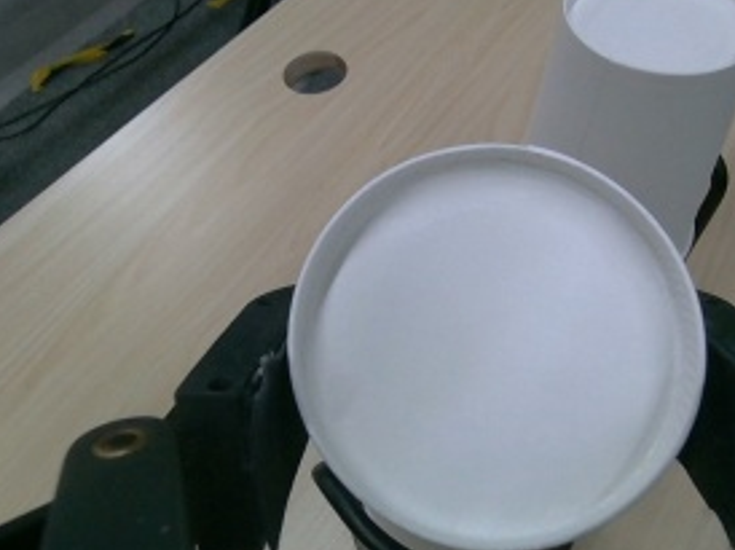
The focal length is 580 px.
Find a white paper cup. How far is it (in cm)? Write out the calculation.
Position in the image: (658, 41)
Opposite edges: (552, 56), (731, 120)
Size in the image = sqrt((731 - 552)^2 + (120 - 56)^2) = 190 px
True size ≈ 5.3 cm
Distance = focal length * true size / size in the image = 580 * 5.3 / 190 = 16.2 cm
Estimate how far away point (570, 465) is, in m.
0.076
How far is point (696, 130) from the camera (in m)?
0.157
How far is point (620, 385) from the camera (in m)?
0.080
